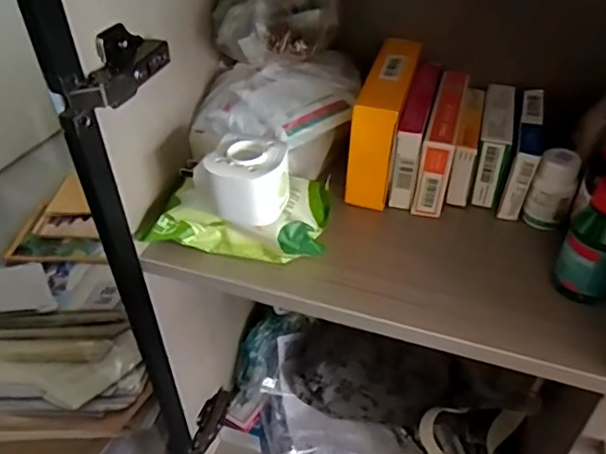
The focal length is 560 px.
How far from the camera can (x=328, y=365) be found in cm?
67.9

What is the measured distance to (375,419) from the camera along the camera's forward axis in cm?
67.0

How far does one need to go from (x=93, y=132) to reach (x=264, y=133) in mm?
145

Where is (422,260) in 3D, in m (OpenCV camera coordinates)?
(0.105, 0.030, 0.484)

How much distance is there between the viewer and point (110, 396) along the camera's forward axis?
2.406ft

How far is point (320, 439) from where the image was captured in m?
0.69

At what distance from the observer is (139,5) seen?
39.2cm

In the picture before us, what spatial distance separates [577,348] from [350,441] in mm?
379

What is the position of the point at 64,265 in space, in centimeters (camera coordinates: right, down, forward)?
(-45.5, 7.3, 108.6)

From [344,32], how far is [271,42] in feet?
0.41

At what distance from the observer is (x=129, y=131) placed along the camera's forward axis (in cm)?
40.8

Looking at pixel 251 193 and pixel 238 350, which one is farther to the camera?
pixel 238 350

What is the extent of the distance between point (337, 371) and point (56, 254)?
0.70 metres

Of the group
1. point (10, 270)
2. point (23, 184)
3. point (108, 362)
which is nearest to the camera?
point (108, 362)

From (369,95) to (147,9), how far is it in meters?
0.18

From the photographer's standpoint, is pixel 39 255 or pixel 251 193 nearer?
pixel 251 193

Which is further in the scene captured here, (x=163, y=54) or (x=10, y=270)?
(x=10, y=270)

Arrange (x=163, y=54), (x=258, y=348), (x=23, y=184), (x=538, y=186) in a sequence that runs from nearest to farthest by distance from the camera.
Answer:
(x=163, y=54) → (x=538, y=186) → (x=258, y=348) → (x=23, y=184)

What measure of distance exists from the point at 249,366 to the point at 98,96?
457 mm

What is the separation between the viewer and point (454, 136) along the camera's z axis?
0.46m

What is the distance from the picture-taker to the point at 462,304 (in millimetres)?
455

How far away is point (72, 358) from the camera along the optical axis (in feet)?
2.64

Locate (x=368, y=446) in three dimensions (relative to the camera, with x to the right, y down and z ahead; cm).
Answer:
(8.4, 28.3, 71.1)
